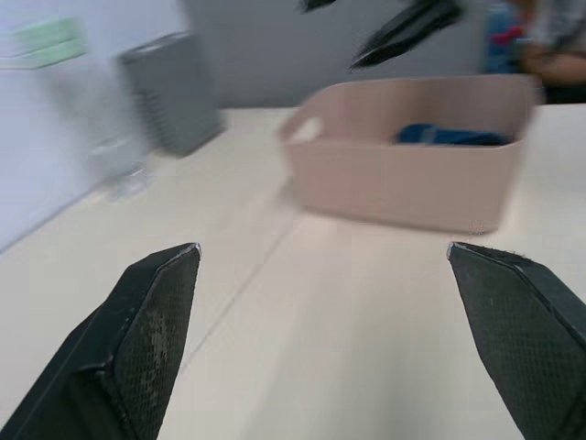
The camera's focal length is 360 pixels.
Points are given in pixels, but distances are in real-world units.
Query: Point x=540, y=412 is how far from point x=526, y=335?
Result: roughly 1.4 cm
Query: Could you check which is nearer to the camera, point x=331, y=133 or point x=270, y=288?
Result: It's point x=270, y=288.
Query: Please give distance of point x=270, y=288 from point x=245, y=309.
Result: About 3.1 cm.
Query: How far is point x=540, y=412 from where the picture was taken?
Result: Point x=540, y=412 sits about 6.6 cm away.
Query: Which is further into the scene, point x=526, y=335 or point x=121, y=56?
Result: Point x=121, y=56 lies farther out.
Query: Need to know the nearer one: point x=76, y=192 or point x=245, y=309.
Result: The nearer one is point x=245, y=309.
